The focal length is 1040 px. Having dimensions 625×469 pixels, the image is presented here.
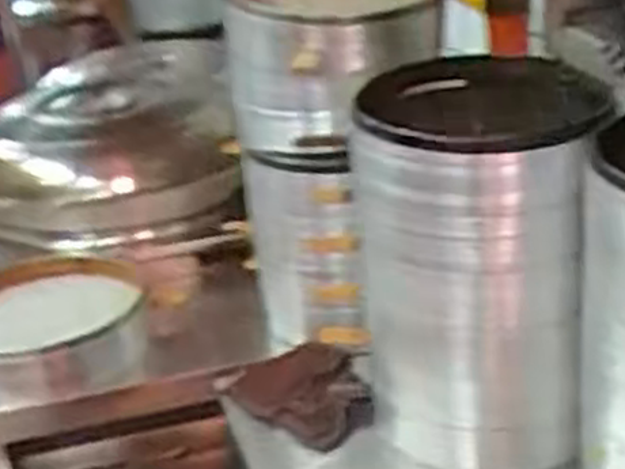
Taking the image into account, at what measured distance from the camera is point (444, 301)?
106.2 cm

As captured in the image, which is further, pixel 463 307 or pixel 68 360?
pixel 68 360

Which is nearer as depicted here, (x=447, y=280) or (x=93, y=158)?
(x=447, y=280)

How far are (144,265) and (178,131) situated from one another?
21.3cm

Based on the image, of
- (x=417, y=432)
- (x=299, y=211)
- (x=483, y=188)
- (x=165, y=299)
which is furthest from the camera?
(x=165, y=299)

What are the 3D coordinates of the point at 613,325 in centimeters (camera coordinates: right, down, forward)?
(27.1, 8.2, 92.1)

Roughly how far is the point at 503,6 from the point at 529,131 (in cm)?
26.7

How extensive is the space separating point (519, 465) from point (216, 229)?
2.194ft

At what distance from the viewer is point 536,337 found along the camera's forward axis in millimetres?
1042

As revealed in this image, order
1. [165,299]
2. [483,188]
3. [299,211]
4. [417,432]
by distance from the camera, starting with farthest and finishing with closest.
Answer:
[165,299] > [299,211] > [417,432] > [483,188]

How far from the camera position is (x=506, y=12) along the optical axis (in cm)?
130.6

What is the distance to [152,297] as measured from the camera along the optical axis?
4.991 feet

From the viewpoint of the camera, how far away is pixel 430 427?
113.9 centimetres

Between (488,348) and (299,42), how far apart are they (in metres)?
0.452

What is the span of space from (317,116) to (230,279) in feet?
1.389

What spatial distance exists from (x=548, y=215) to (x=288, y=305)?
483 millimetres

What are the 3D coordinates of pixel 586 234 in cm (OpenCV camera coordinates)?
(24.1, 0.0, 90.4)

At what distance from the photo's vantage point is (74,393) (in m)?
1.412

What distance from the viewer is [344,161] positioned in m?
1.208

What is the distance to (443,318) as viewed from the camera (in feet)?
3.518

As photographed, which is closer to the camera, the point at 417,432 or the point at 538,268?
the point at 538,268

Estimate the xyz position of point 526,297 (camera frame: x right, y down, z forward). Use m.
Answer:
(0.212, 0.062, 1.021)

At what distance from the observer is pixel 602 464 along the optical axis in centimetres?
98.9
